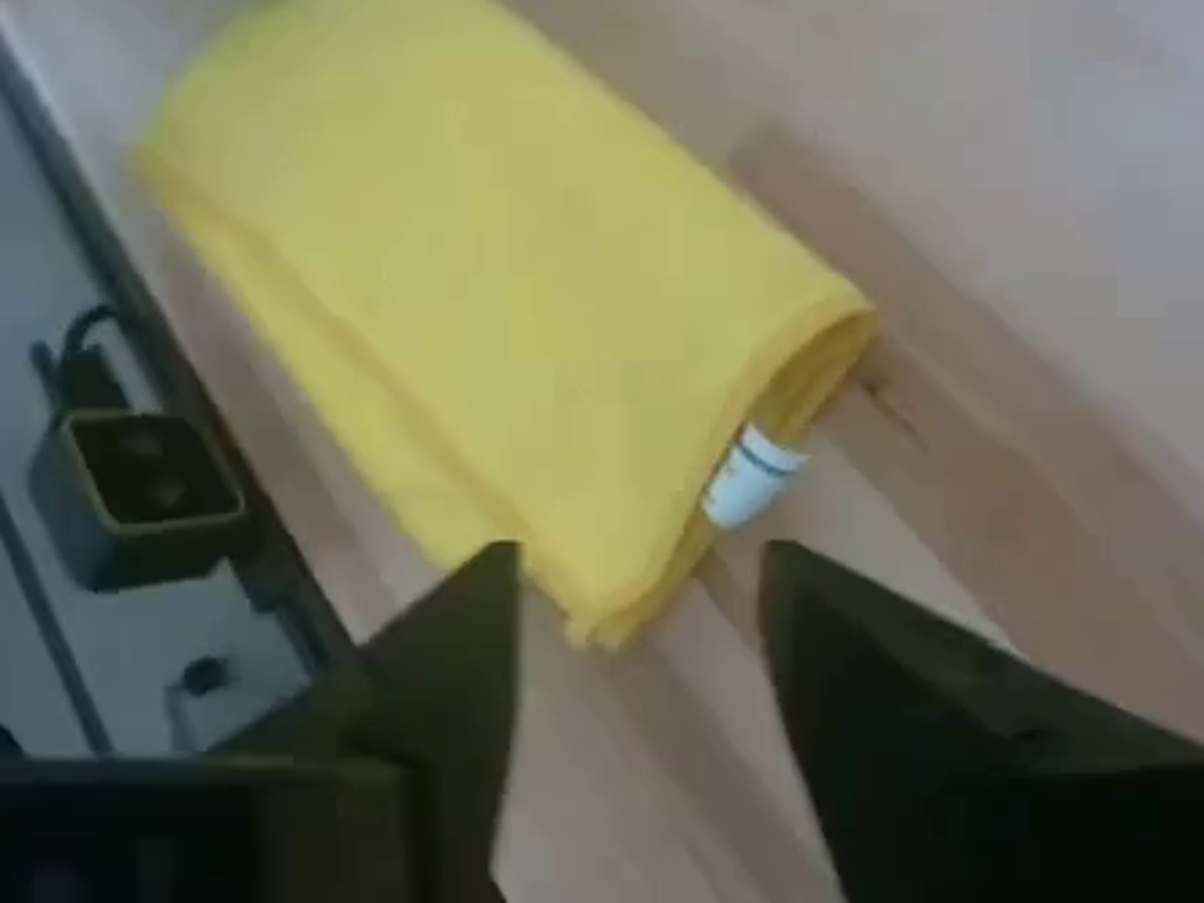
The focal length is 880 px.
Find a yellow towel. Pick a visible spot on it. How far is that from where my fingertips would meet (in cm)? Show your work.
Where the fingertips would meet: at (638, 569), depth ≈ 10.9 cm
Yellow towel: at (532, 305), depth ≈ 20.6 cm
Ahead = object depth − fingertip depth = 20.6 − 10.9 = 9.7 cm
Right of the fingertips ≈ -1.5 cm
Down from the fingertips ≈ -4.5 cm
Distance = √(ahead² + right² + down²) = √(9.7² + (-1.5)² + (-4.5)²) = 10.8 cm
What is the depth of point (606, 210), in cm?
19.7
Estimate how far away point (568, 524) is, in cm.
20.1
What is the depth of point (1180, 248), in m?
0.15
